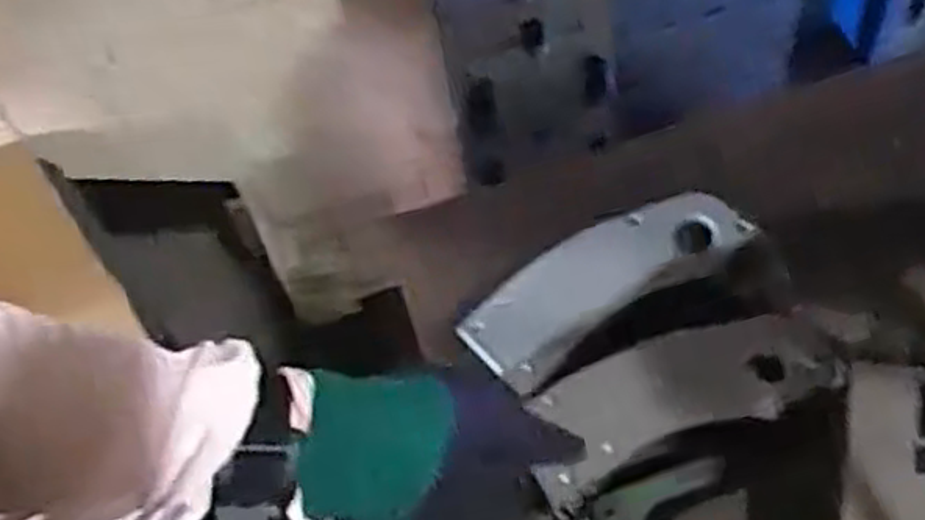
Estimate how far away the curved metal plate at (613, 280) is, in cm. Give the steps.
Opposite edges: (481, 360), (725, 202)
Real size: about 17.5 cm
Size in the image = sqrt((725 - 481)^2 + (360 - 202)^2) = 291 px
Focal length: about 1000 px
Depth = focal length * real size / size in the image = 1000 * 17.5 / 291 = 60.1 cm
